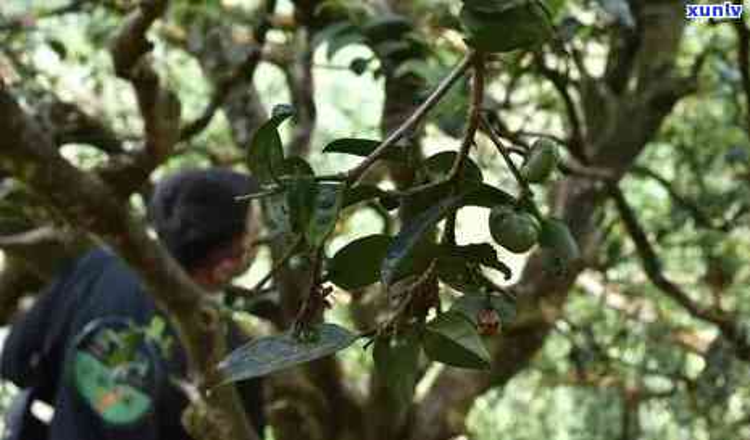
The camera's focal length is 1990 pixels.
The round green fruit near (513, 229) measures 31mm across.
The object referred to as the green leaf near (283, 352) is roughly 83mm long.
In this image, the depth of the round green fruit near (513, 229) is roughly 1148mm.
